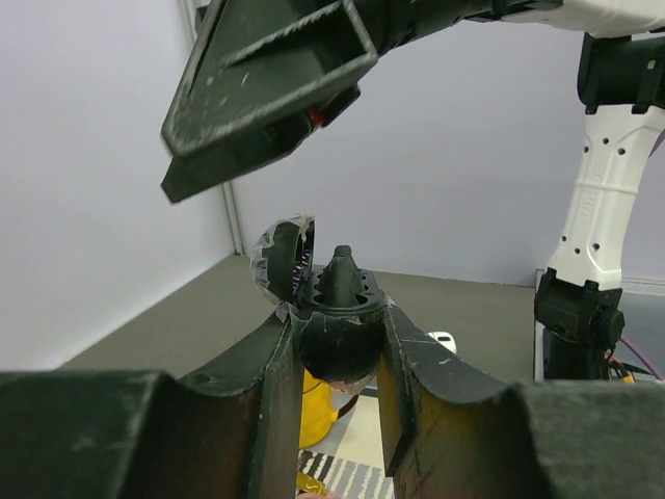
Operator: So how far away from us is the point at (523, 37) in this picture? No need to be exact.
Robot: 65 centimetres
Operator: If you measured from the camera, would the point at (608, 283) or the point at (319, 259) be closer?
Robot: the point at (608, 283)
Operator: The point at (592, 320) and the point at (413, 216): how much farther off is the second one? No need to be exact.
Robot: 41 centimetres
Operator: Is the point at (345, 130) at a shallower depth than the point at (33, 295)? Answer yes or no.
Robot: no
